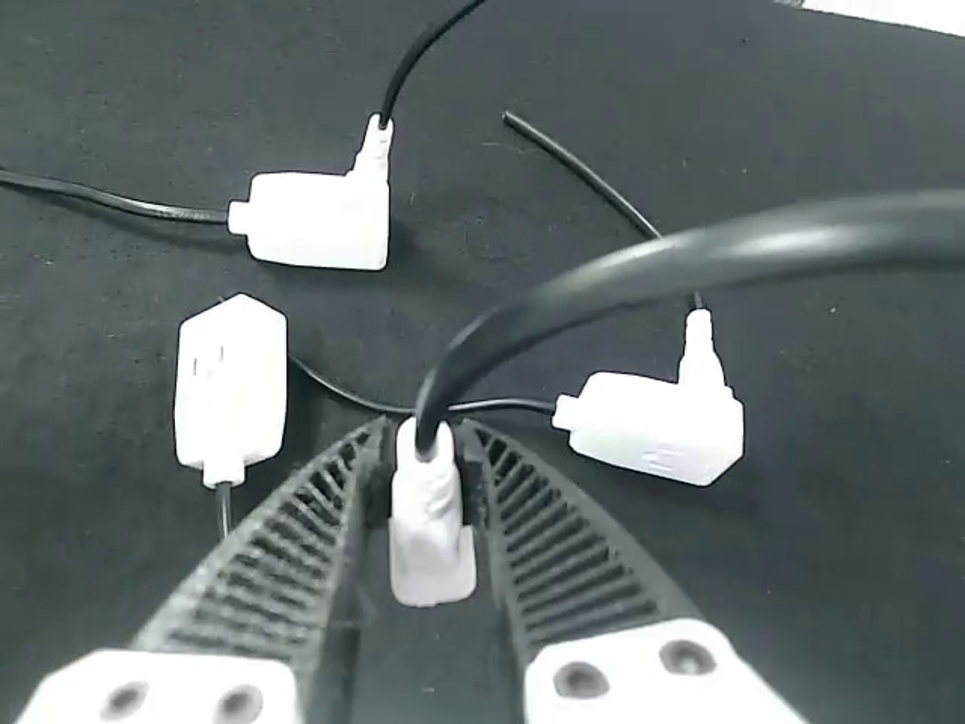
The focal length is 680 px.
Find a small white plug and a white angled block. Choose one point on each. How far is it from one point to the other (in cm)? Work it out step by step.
Small white plug: pixel (428, 528), depth ≈ 11.9 cm
White angled block: pixel (656, 427), depth ≈ 20.5 cm
Difference across the image ≈ 6.3 cm
Depth difference = 20.5 − 11.9 = 8.6 cm
Distance = √(difference across the image² + depth difference²) = √(6.3² + 8.6²) = 10.7 cm
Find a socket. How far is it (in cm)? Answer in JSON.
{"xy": [229, 377], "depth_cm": 20.3}
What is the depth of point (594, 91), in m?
0.31
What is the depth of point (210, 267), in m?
0.25
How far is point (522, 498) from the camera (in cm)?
10.8
